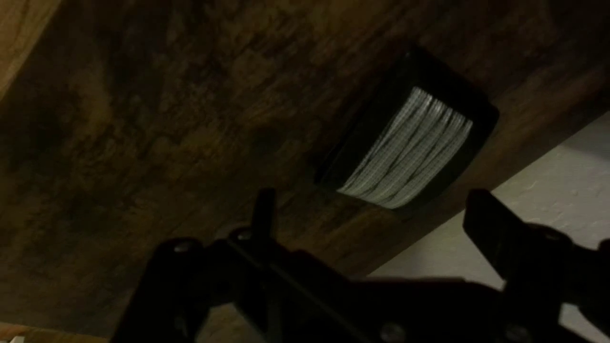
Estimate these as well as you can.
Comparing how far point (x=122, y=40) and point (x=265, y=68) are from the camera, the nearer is point (x=122, y=40).
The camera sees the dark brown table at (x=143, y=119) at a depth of 8 inches.
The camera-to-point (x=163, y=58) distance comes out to 7 inches.
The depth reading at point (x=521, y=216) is 13 inches.
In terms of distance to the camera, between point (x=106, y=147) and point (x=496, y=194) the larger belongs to point (x=496, y=194).
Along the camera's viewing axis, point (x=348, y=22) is 8 inches out.
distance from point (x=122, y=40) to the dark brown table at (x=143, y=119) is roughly 2 inches
